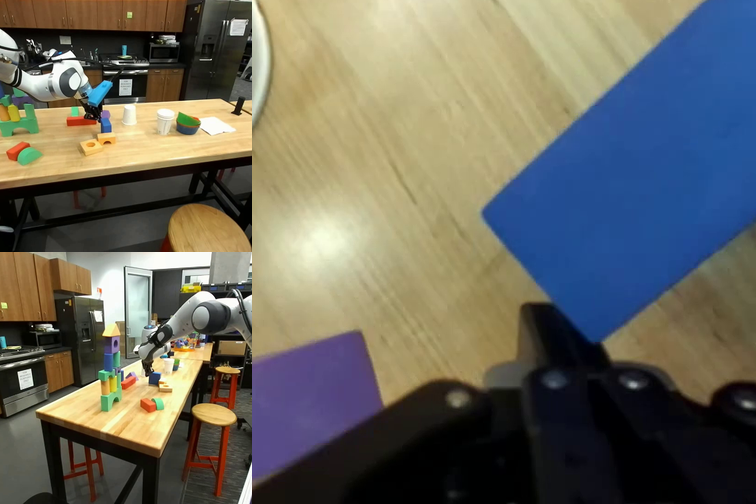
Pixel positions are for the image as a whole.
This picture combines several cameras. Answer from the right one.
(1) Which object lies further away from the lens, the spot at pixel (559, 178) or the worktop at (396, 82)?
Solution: That would be the worktop at (396, 82).
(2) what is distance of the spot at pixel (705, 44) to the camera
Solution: 11.1 cm or so.
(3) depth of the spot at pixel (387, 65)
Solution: That's 23.1 cm.
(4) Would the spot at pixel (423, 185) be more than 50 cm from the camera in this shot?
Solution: No.
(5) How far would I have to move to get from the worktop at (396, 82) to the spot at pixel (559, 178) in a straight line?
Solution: About 12.6 cm.
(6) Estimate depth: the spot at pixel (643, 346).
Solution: 21.2 cm from the camera.
